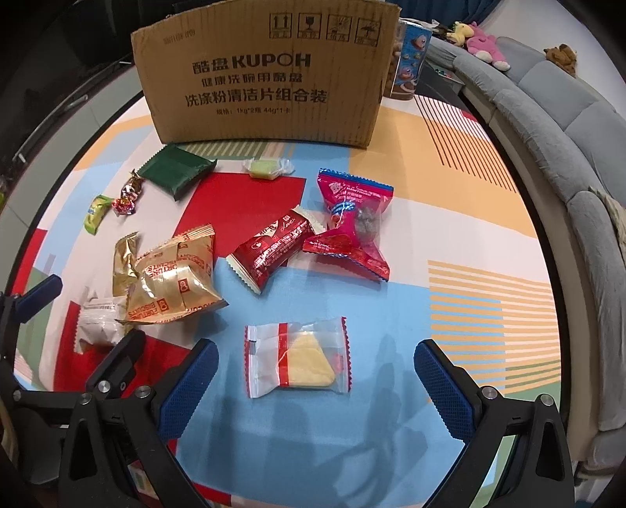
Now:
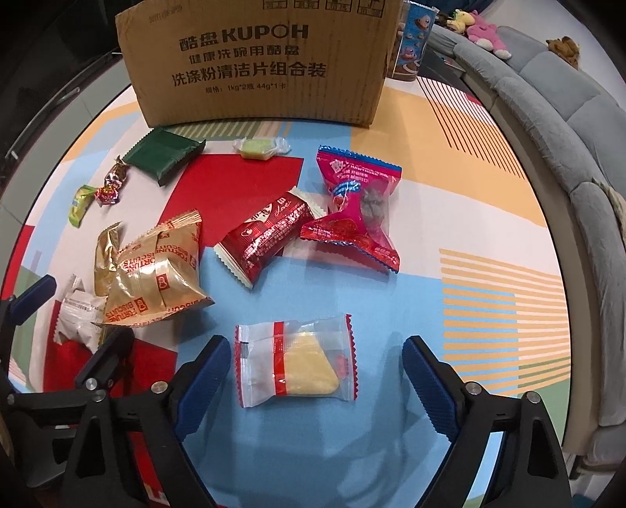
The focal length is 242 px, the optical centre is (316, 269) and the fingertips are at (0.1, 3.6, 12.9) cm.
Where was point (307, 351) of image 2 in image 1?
[307, 348]
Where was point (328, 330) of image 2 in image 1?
[326, 330]
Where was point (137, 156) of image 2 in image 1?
[151, 170]
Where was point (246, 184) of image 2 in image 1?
[255, 201]
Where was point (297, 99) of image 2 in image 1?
[301, 122]
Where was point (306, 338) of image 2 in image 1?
[307, 336]
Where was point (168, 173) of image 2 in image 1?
[182, 188]
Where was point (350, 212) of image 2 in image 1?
[345, 229]
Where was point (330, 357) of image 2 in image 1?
[327, 354]
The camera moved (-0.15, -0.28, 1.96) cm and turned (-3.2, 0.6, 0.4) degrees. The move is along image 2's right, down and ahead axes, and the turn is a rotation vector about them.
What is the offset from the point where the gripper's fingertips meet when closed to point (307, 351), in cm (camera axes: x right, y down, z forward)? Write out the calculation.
Same point in image 1: (307, 348)
Lens distortion: small
With the camera's turn undone = (307, 348) rotated by (3.2, -0.6, -0.4) degrees = (305, 333)
Parallax in y = 333 - 351 = -18 px
Pixels from centre = 333 - 269 = 64 px
Depth = (focal length * move down - pixels from centre * move ahead) / parallax = (242 * (-0.28) - 64 * 1.96) / (-18) = (-67.76 - 125.44) / (-18) = -193.2 / (-18) = 10.7 cm
Right of the camera: about -0.4 cm
Down from the camera: about 3.8 cm
From the fingertips = (right, down, depth) - fingertips = (-0.4, 3.8, 10.7) - (0.1, 3.6, 12.9) = (-0.5, 0.2, -2.2) cm
Between the fingers? yes
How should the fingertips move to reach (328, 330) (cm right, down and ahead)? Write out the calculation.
Same point in image 1: (326, 330)
Lens distortion: small
With the camera's turn undone = (326, 330) rotated by (3.2, -0.6, -0.4) degrees = (324, 316)
Parallax in y = 316 - 330 = -14 px
Pixels from centre = 316 - 269 = 47 px
Depth = (focal length * move down - pixels from centre * move ahead) / parallax = (242 * (-0.28) - 47 * 1.96) / (-14) = (-67.76 - 92.12) / (-14) = -159.88 / (-14) = 11.4 cm
Right of the camera = (x - centre x) * depth / focal length = (328 - 316) * 11.4 / 242 = 0.6 cm
Down from the camera = (y - centre y) * depth / focal length = (330 - 269) * 11.4 / 242 = 2.9 cm
From the fingertips = (right, down, depth) - fingertips = (0.6, 2.9, 11.4) - (0.1, 3.6, 12.9) = (0.5, -0.7, -1.5) cm
Between the fingers? maybe
